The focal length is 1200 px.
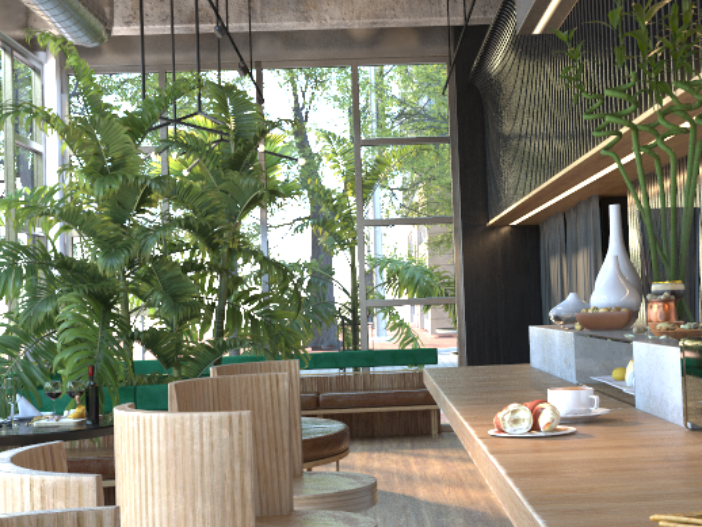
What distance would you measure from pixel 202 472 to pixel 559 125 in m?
5.46

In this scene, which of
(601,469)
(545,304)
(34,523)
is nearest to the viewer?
(34,523)

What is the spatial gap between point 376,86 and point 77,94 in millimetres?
2993

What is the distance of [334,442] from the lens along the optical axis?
790cm

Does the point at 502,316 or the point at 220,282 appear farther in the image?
the point at 502,316

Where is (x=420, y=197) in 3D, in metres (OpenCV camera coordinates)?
(0.71, -0.67, 12.14)

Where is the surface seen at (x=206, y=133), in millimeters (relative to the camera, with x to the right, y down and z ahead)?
(-1447, -1312, 12204)

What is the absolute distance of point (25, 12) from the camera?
1131cm

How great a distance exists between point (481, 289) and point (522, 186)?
2.75m

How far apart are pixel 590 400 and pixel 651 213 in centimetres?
141

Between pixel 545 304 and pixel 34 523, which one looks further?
pixel 545 304

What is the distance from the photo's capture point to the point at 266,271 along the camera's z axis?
889 cm

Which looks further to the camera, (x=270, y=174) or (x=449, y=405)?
(x=270, y=174)

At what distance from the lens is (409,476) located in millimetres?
9052

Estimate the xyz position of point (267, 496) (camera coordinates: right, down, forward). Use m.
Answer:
(-0.24, 0.67, 3.48)

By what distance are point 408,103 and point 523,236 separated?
1.79 m

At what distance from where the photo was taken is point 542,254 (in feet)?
37.7

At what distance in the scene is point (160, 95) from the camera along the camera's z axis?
896 centimetres

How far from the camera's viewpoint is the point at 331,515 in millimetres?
3420

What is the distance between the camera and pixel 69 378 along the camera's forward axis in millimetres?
7383

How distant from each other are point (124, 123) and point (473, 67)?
150 inches

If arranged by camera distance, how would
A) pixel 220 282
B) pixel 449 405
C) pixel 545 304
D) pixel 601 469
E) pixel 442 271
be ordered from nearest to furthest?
1. pixel 601 469
2. pixel 449 405
3. pixel 220 282
4. pixel 545 304
5. pixel 442 271

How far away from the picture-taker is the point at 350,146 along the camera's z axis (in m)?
12.2
